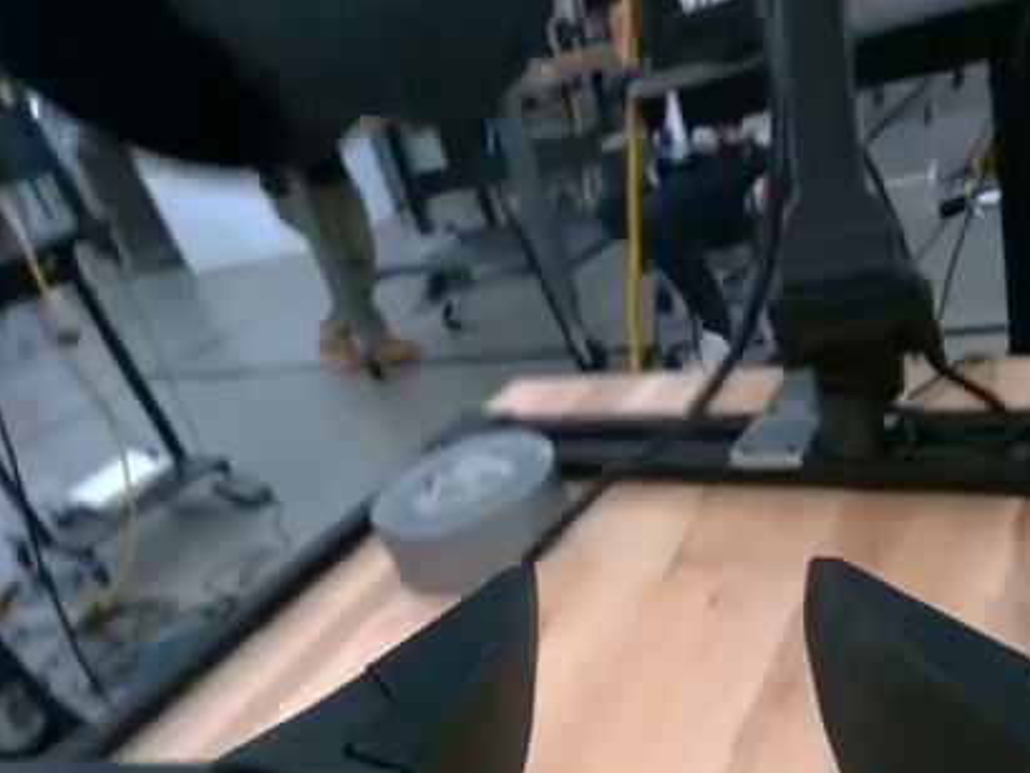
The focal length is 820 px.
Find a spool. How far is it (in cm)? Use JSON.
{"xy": [464, 509], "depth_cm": 54.0}
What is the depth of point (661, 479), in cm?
59.8
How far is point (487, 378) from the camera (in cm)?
309.9
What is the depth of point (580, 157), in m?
3.053
